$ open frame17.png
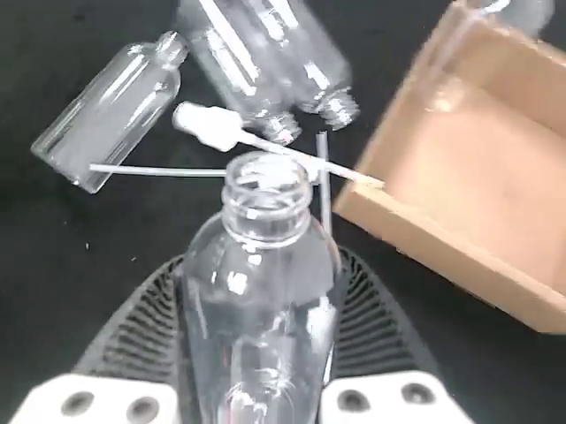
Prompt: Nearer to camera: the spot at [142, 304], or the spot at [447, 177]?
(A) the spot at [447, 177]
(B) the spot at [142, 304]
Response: (B)

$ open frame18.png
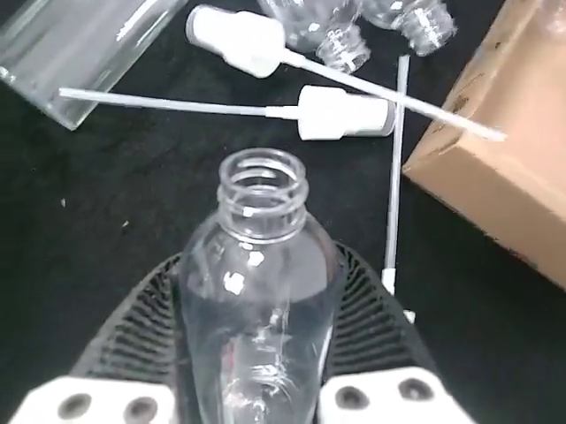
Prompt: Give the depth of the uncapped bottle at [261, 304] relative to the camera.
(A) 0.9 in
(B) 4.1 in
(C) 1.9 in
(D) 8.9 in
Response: (B)

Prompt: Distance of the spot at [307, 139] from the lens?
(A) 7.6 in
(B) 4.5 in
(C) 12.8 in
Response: (A)

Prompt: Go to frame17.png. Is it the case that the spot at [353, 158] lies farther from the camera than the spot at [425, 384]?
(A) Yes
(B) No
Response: (A)

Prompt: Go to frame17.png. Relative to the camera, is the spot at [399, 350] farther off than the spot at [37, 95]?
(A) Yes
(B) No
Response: (B)

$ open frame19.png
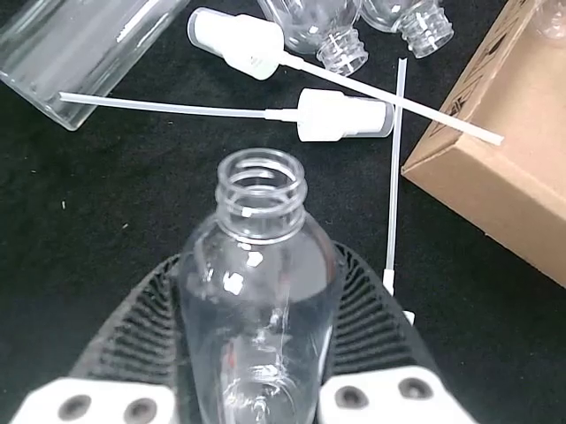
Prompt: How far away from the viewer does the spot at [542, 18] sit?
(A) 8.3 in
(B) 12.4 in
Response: (A)

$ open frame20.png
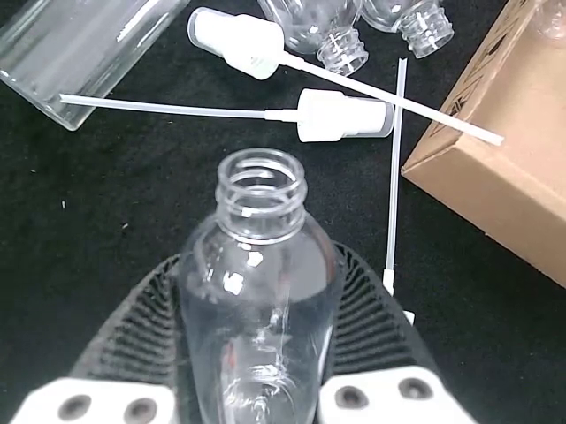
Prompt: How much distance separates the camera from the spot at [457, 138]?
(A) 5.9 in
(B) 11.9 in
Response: (A)

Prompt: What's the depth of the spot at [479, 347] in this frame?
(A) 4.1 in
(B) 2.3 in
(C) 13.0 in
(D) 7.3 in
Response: (D)

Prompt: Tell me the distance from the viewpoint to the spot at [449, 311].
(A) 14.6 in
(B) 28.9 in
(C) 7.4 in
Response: (C)

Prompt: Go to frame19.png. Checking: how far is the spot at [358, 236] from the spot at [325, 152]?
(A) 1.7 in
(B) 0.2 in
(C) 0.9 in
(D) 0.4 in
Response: (A)

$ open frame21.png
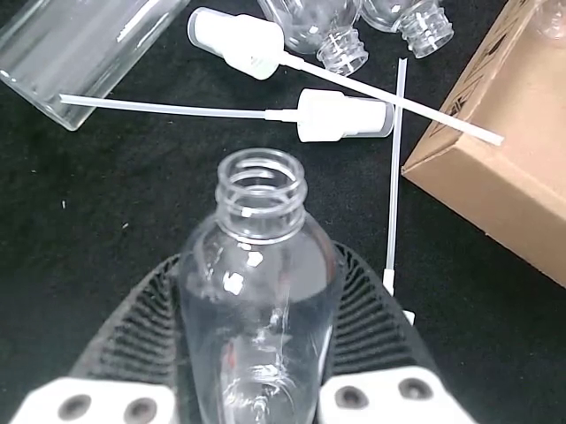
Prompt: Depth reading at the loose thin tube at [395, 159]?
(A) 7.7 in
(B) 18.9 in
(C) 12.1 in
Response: (A)

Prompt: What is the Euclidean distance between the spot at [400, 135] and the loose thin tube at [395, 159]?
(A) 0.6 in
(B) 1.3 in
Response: (A)

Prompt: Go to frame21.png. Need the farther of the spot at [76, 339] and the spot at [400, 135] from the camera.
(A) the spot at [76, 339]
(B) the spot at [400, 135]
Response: (B)

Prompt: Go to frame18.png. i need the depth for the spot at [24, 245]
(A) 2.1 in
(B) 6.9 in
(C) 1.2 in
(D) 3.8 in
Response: (B)

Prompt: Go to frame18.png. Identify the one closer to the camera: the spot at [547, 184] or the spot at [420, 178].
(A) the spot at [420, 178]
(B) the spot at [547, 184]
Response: (B)

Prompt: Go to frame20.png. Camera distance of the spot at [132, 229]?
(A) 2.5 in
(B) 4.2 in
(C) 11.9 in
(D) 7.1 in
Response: (D)

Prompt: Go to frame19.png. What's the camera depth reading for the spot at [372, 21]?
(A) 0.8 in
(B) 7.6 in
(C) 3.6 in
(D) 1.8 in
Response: (B)

